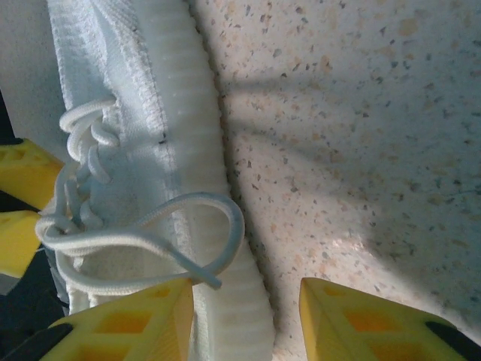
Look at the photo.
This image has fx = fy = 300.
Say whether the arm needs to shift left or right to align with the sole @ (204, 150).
left
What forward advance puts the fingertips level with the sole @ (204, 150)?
0.048 metres
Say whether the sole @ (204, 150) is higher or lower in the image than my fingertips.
higher
